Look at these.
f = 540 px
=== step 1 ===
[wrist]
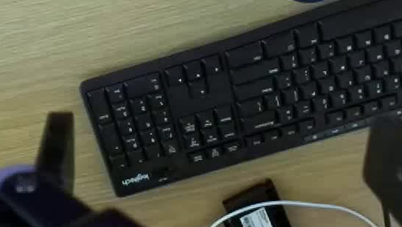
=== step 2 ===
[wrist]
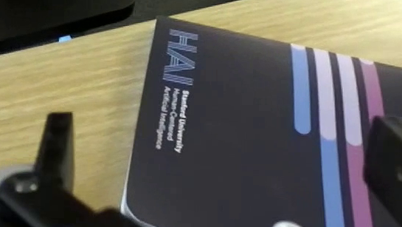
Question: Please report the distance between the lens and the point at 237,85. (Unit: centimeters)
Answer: 29.9

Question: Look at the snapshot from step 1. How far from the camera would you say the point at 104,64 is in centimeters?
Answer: 54.9

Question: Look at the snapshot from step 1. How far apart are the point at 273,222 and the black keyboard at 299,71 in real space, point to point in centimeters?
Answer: 18.3

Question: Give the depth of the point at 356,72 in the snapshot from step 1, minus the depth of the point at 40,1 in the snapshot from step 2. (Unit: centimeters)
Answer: 19.0

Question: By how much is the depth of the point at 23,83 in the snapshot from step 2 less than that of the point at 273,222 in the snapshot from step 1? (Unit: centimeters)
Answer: 36.5

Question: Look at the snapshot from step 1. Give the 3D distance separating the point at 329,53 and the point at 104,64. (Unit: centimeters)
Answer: 22.8

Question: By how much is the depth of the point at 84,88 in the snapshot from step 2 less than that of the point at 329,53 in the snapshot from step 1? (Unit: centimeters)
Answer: 27.9

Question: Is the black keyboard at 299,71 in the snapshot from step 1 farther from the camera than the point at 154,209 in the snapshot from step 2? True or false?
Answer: True.

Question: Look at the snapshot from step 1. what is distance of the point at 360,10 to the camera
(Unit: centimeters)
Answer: 55.5

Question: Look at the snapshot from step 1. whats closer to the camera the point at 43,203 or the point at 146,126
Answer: point at 43,203

